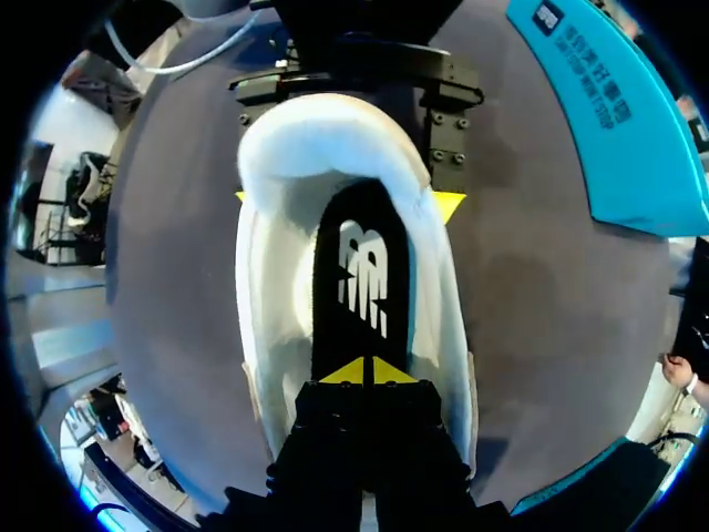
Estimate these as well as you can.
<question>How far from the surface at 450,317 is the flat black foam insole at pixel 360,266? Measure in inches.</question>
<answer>Around 1.9 in.</answer>
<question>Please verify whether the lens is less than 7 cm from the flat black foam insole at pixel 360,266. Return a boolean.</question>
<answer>False</answer>
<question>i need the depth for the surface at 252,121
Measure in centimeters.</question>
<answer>8.8 cm from the camera.</answer>
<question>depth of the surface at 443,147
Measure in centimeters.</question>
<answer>Looks like 10.2 cm.</answer>
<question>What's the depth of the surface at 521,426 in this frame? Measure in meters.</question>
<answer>Roughly 0.161 m from the viewpoint.</answer>
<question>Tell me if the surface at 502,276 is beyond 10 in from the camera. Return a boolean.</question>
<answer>False</answer>
